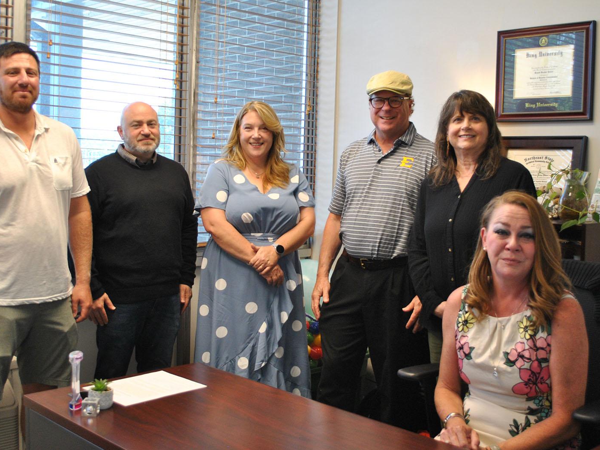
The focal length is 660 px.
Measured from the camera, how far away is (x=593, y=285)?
1.92 m

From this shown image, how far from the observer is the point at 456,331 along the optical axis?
191cm

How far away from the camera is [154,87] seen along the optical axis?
354 centimetres

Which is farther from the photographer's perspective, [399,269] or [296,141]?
[296,141]

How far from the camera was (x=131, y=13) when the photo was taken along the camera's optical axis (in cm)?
346

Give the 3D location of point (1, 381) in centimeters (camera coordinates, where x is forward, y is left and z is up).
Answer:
(229, 104, -54)

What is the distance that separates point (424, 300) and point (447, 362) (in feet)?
1.59

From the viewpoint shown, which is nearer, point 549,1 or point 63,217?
point 63,217

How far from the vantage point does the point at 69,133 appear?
8.25ft

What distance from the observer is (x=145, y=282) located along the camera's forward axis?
106 inches

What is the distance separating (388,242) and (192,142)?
1.49 metres

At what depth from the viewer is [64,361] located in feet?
8.03

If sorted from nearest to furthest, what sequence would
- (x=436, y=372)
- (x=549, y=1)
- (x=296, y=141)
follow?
(x=436, y=372) → (x=549, y=1) → (x=296, y=141)

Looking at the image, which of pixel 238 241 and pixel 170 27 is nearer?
pixel 238 241

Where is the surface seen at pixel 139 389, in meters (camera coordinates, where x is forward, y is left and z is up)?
(1.86, 0.45, -0.46)

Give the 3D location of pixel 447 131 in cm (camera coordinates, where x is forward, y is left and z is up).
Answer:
(247, -55, 35)

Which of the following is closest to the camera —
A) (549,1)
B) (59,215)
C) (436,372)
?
(436,372)

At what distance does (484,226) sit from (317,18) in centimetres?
277

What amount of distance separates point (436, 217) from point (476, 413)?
78 centimetres

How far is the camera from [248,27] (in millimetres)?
3976

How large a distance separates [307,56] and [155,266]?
213 cm

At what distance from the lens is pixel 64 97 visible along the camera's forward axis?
325 centimetres

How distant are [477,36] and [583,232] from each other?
134 cm
